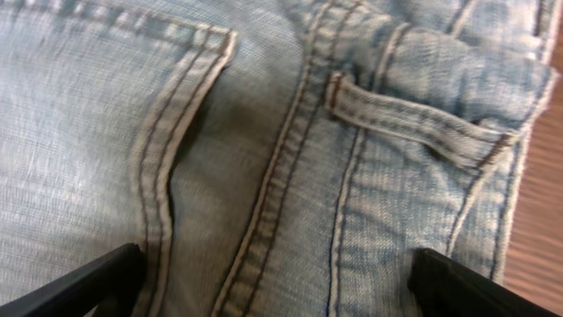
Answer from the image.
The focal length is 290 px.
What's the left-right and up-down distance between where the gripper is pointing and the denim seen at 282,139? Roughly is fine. 0.00 m to the right, then 0.03 m up
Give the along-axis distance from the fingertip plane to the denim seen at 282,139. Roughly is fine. 0.03 m
